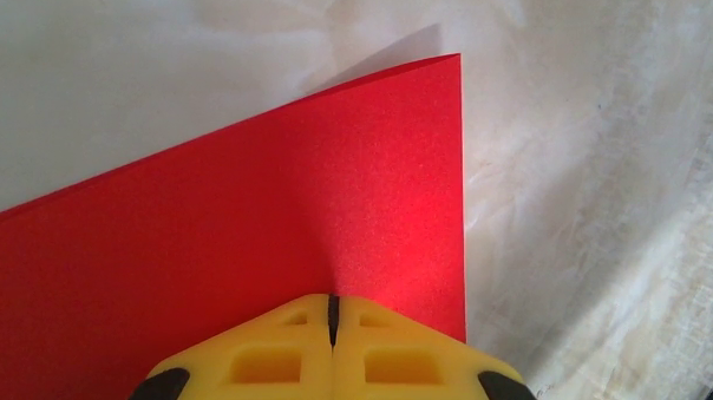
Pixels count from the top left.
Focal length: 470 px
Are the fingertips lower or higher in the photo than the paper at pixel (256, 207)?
lower
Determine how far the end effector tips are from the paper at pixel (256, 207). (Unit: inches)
about 1.3 inches
